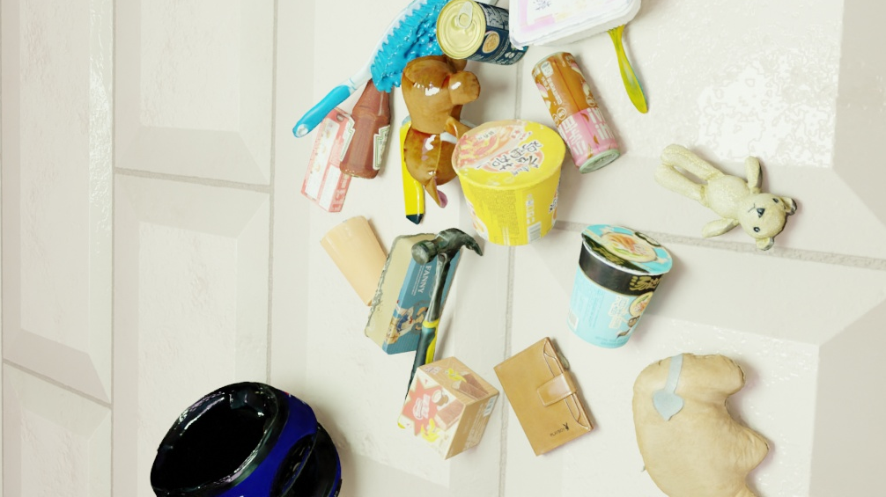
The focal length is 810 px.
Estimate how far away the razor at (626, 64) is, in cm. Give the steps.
Opposite edges: (615, 27), (641, 113)
Actual size across the line of sight ≈ 10.8 cm
Apparent size = √((641 - 615)² + (113 - 27)²) = 90 px
Depth = focal length · actual size / apparent size = 810 · 10.8 / 90 = 97.2 cm
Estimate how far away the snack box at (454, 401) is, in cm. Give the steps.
Opposite edges: (412, 381), (483, 433)
Actual size across the line of sight ≈ 12.2 cm
Apparent size = √((483 - 412)² + (433 - 381)²) = 88 px
Depth = focal length · actual size / apparent size = 810 · 12.2 / 88 = 112.3 cm
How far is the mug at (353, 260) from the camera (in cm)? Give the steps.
Opposite edges: (324, 235), (371, 303)
Actual size across the line of sight ≈ 12.4 cm
Apparent size = √((371 - 324)² + (303 - 235)²) = 83 px
Depth = focal length · actual size / apparent size = 810 · 12.4 / 83 = 121.0 cm
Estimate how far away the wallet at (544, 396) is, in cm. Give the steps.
Opposite edges: (522, 350), (568, 442)
Actual size across the line of sight ≈ 13.5 cm
Apparent size = √((568 - 522)² + (442 - 350)²) = 103 px
Depth = focal length · actual size / apparent size = 810 · 13.5 / 103 = 106.2 cm
